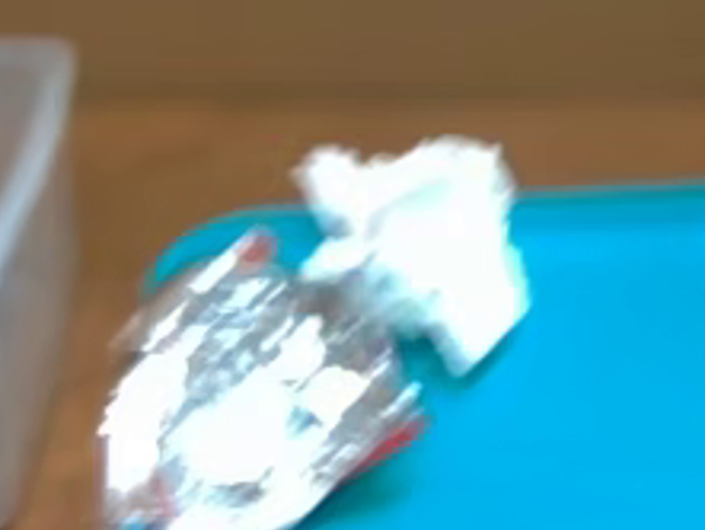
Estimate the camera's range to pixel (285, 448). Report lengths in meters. 0.321
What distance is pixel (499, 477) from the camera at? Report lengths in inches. 13.6
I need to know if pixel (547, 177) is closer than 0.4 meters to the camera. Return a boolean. false
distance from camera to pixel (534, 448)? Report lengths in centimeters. 35.7
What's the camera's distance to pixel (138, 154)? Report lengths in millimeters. 560
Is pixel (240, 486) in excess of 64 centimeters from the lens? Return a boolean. false
